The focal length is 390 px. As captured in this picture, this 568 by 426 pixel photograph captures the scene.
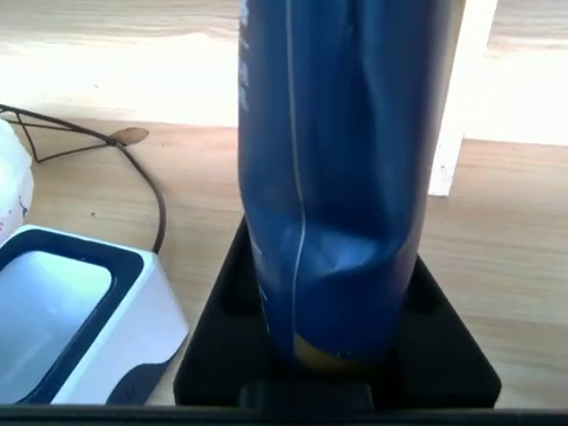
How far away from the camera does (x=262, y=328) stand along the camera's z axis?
0.254ft

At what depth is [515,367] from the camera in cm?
19.9

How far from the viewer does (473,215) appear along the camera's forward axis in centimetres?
29.0

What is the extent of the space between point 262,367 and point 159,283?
134 millimetres

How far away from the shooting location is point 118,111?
475 millimetres

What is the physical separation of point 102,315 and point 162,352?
47mm

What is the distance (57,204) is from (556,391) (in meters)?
0.392

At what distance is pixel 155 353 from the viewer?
0.196 m

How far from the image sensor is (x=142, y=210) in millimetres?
335

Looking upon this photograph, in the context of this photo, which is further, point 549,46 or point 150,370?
point 549,46

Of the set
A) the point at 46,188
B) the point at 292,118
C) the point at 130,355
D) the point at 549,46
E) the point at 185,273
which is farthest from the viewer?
the point at 46,188

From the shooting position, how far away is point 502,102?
36.2 centimetres

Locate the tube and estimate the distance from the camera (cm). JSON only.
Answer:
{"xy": [341, 178], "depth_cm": 5.2}

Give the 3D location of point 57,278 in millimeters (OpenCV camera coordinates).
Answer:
(-110, 32, 187)

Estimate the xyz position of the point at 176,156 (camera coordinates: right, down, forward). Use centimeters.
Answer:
(-11.2, -5.8, 40.1)

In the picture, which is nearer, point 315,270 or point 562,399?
point 315,270

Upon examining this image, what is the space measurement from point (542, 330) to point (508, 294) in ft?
0.087

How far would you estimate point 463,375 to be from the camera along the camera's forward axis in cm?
6.9
